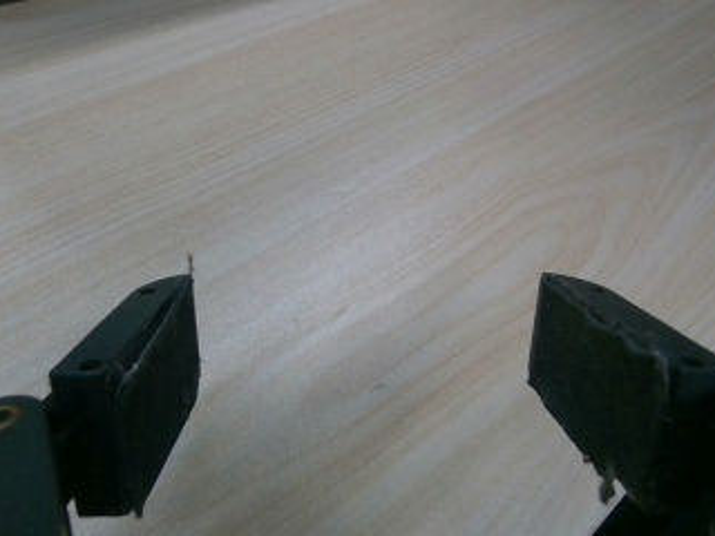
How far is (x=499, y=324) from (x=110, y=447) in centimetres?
11.1

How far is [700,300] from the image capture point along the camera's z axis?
165 millimetres

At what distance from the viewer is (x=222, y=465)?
4.35 inches

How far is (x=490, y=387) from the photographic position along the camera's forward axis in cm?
13.4

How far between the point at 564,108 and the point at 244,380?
0.17 metres

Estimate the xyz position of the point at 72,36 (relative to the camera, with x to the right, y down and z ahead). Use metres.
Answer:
(-0.103, -0.084, 0.168)

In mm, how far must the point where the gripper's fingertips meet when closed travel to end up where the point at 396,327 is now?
27

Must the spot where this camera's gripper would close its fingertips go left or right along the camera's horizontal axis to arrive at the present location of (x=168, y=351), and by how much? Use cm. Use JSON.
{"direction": "left", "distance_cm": 3.3}

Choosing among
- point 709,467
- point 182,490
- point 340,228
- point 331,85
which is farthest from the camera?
point 331,85

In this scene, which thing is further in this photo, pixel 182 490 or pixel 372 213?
pixel 372 213

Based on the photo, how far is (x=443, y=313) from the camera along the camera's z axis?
0.469ft

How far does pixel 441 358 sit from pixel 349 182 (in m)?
0.06

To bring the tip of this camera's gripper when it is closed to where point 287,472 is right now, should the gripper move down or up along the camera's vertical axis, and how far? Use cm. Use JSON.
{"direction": "down", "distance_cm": 4.0}

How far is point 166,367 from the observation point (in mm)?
76

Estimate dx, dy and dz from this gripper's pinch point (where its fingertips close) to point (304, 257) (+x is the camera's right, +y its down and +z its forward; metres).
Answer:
(-0.018, -0.011, 0.029)

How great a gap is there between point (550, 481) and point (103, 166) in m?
0.15

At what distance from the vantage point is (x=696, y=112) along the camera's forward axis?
0.22 meters

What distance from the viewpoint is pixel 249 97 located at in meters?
0.17

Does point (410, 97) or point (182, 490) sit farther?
point (410, 97)

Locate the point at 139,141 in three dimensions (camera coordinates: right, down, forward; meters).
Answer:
(-0.070, -0.041, 0.151)

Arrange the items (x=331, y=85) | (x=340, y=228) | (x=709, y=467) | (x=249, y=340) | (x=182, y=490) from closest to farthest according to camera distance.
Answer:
(x=709, y=467), (x=182, y=490), (x=249, y=340), (x=340, y=228), (x=331, y=85)

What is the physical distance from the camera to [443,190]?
16.6cm

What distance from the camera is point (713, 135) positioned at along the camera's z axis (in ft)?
0.70

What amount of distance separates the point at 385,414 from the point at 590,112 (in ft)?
0.51

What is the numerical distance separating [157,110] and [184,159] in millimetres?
23

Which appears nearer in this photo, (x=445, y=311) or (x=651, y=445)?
(x=651, y=445)

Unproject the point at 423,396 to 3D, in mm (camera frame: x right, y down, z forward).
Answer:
(17, 34, 129)
